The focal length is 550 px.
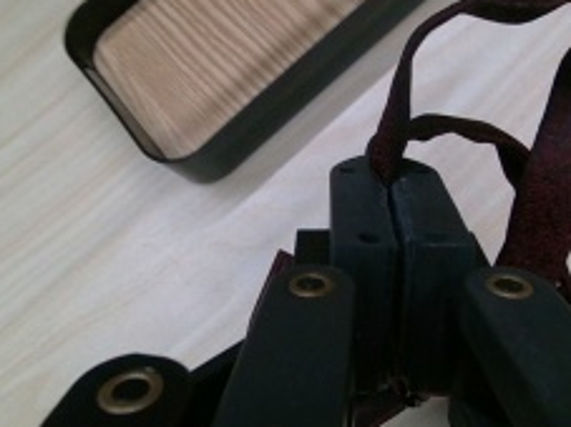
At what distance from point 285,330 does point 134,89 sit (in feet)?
0.694

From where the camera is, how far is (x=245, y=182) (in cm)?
24.0

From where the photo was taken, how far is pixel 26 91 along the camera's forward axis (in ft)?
0.948

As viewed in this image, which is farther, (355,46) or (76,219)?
(76,219)

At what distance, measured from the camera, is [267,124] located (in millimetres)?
236

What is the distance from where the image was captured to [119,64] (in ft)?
0.854

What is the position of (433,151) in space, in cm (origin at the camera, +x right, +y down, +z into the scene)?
(6.1, -2.5, 21.8)

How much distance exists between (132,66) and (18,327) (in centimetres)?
12.7

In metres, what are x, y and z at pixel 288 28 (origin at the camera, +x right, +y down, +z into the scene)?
(0.002, -0.081, 0.239)

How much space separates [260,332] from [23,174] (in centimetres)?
24.4

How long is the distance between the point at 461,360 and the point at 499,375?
17mm

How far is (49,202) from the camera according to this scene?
267 millimetres

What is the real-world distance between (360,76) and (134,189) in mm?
114

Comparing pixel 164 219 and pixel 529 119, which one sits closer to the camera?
pixel 529 119

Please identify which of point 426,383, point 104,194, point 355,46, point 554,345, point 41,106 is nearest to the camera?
point 554,345

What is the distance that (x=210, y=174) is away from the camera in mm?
234

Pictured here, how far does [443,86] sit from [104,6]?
15.8 cm

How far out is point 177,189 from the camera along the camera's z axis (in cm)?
24.9

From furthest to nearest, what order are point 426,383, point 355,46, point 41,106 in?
point 41,106
point 355,46
point 426,383

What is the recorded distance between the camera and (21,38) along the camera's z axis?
299 mm

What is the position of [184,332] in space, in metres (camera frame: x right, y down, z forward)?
(-0.041, 0.049, 0.231)

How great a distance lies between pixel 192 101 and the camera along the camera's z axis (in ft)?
0.800

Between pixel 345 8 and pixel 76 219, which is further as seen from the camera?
pixel 76 219
